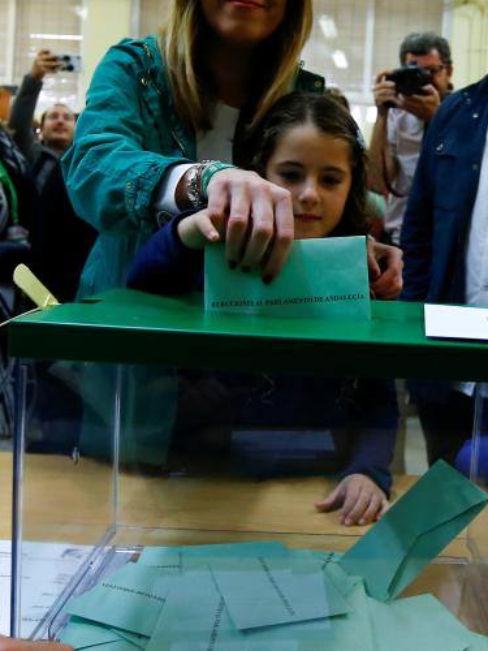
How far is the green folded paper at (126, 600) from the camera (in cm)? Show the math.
Edge pixels: (74, 601), (157, 620)
Physical span ≈ 7.3 cm
Span in pixels = √((157 - 74)² + (620 - 601)²) = 85 px
Focal length ≈ 780 px
Depth = focal length × physical span / span in pixels = 780 × 7.3 / 85 = 67.0 cm
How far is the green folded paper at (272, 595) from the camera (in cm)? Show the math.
Edge pixels: (222, 602), (337, 583)
Physical span ≈ 10.1 cm
Span in pixels = √((337 - 222)² + (602 - 583)²) = 117 px
Depth = focal length × physical span / span in pixels = 780 × 10.1 / 117 = 67.3 cm
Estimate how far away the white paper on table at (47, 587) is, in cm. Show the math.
Edge pixels: (46, 542), (46, 637)
Physical span ≈ 8.0 cm
Span in pixels = 637 - 542 = 95 px
Depth = focal length × physical span / span in pixels = 780 × 8.0 / 95 = 65.7 cm
